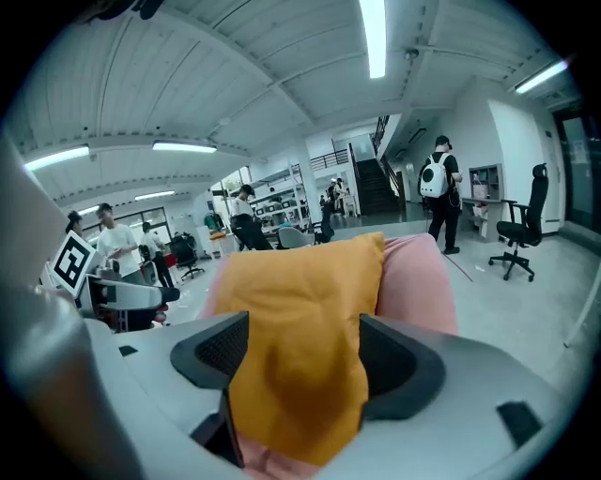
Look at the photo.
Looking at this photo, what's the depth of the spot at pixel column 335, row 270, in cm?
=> 22.2cm
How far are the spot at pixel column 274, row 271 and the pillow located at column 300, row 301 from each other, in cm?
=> 7.8cm
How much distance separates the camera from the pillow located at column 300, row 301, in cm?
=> 22.2cm
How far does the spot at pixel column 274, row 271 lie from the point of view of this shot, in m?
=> 0.266m
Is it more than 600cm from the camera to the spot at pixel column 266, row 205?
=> no
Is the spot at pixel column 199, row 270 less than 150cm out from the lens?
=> no
